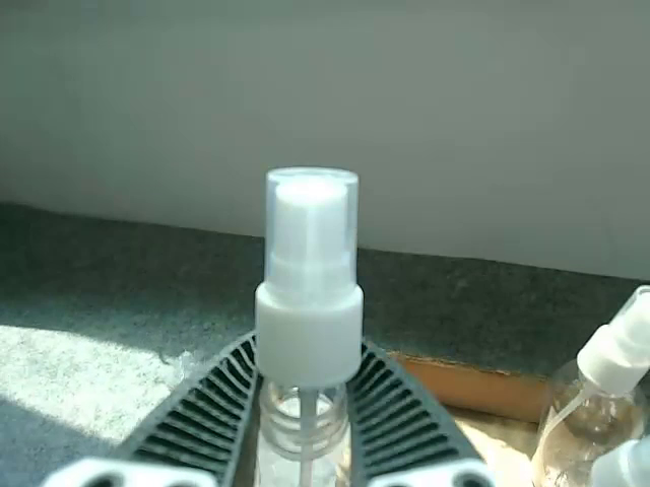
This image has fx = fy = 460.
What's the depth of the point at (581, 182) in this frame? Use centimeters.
32.6 centimetres
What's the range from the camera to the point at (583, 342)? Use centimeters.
32.6 centimetres
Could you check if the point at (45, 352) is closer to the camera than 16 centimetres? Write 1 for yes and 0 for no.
0
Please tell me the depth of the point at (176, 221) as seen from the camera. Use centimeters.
51.6 centimetres
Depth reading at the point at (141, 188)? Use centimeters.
49.8 centimetres
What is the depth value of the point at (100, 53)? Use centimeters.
39.6 centimetres
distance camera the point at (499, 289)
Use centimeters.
37.3 centimetres
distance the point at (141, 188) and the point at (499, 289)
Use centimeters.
37.9 centimetres
